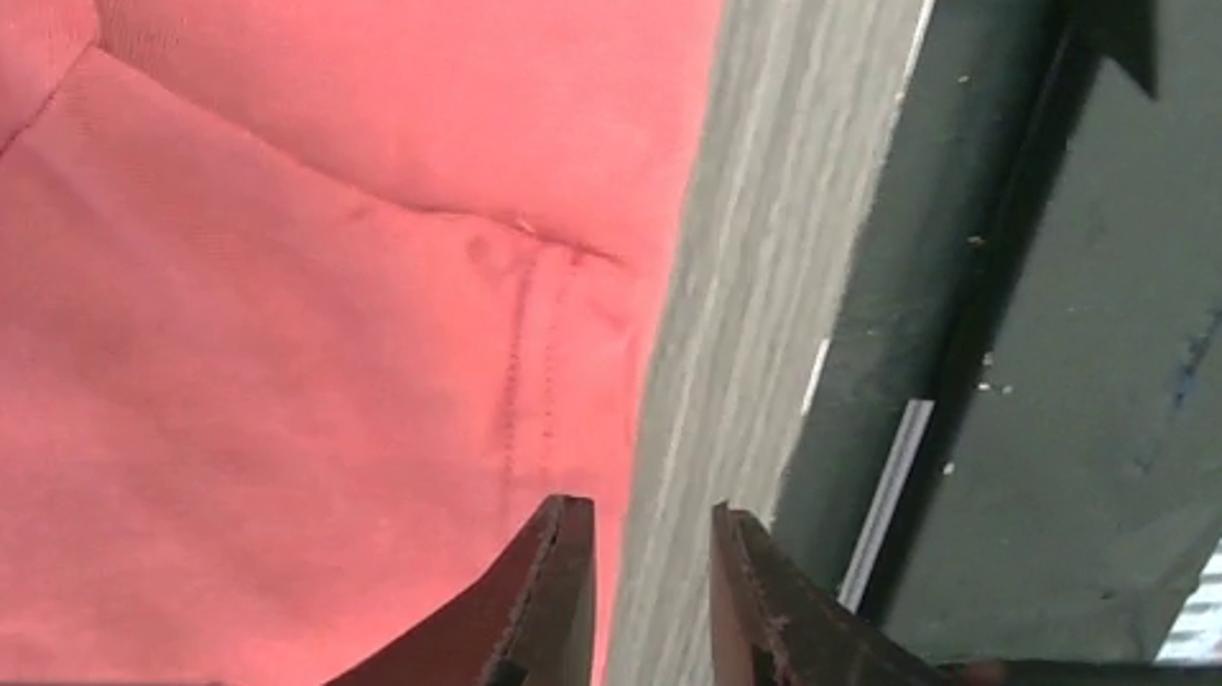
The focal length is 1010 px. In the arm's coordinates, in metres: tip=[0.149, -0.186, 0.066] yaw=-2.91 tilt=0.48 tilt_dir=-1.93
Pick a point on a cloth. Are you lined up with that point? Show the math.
Cloth: pixel (279, 103)
Where the gripper would land: (581, 388)
Error right in the image ≈ -0.045 m
Error up in the image ≈ 0.055 m
Image right, in the arm's axes = (cos(yaw), sin(yaw)) = (cos(-2.91), sin(-2.91)) = (-0.973, -0.230)
Image up, in the arm's axes = (-sin(yaw), cos(yaw)) = (0.230, -0.973)
Move = error right · image right + error up · image up = -0.045 · (-0.973, -0.230) + 0.055 · (0.230, -0.973) = (0.056, -0.043) m
Goal = tip + move = (0.149, -0.186) + (0.056, -0.043) = (0.205, -0.229) m
Length of the move = √(0.056² + (-0.043)²) = 0.071 m
Lined up (within 0.02 m)? 0.071 ≥ 0.02, so no
